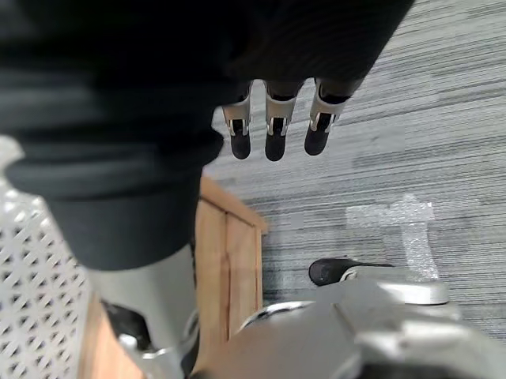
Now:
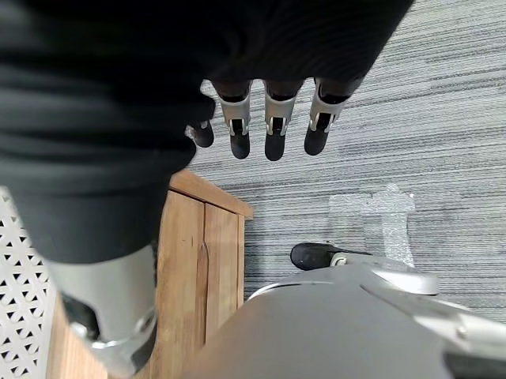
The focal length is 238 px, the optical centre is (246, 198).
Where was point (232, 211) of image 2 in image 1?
[250, 223]
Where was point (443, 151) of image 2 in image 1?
[457, 159]
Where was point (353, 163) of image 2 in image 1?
[368, 174]
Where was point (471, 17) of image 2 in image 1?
[474, 33]
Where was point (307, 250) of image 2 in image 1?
[326, 267]
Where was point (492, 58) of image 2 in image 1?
[498, 70]
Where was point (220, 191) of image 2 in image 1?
[238, 202]
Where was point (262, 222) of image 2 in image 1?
[278, 236]
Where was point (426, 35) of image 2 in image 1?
[431, 51]
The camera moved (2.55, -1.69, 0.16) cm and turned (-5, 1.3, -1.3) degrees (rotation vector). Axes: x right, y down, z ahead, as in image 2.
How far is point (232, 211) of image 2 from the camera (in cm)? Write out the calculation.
Match in image 1: (250, 223)
Lens distortion: small
Without the rotation = (250, 223) rotated by (5, -1.3, 1.3) degrees = (244, 202)
Parallax in x = 244 - 232 = 12 px
Pixels from centre = 244 - 246 = -2 px
Depth = (focal length * move right - pixels from centre * move ahead) / parallax = (238 * 2.55 - (-2) * 0.16) / 12 = (606.9 - (-0.32)) / 12 = 607.22 / 12 = 50.6 cm
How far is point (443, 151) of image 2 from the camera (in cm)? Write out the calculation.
Match in image 1: (457, 159)
Lens distortion: small
Without the rotation = (457, 159) rotated by (5, -1.3, 1.3) degrees = (452, 143)
Parallax in x = 452 - 443 = 9 px, too small to triangulate
Estimated depth ≈ 56.7 cm
